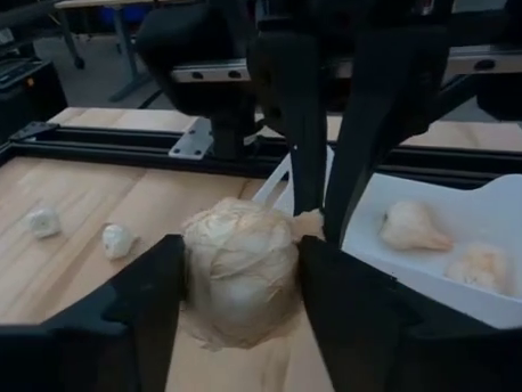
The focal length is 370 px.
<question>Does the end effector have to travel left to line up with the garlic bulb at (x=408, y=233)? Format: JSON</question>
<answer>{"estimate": false}</answer>
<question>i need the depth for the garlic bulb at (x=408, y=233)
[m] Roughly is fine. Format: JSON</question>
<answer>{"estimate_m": 0.32}</answer>
